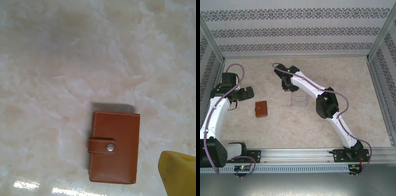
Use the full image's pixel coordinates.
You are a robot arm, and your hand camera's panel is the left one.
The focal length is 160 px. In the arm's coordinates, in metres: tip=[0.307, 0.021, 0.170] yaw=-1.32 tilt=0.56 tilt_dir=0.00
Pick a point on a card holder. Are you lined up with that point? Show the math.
Card holder: at (114, 147)
Going straight down, the gripper lands at: (63, 129)
Error right in the picture ≈ 0.073 m
Error up in the picture ≈ -0.023 m
Picture right, in the arm's axes = (cos(yaw), sin(yaw)) = (cos(-1.32), sin(-1.32)) = (0.248, -0.969)
Picture up, in the arm's axes = (-sin(yaw), cos(yaw)) = (0.969, 0.248)
Move = error right * picture right + error up * picture up = 0.073 * (0.248, -0.969) + (-0.023) * (0.969, 0.248) = (-0.004, -0.076) m
Goal = tip + move = (0.307, 0.021) + (-0.004, -0.076) = (0.303, -0.055) m
Length of the move = sqrt((-0.004)^2 + (-0.076)^2) = 0.076 m
Lined up (within 0.02 m)? 0.076 >= 0.02, so no
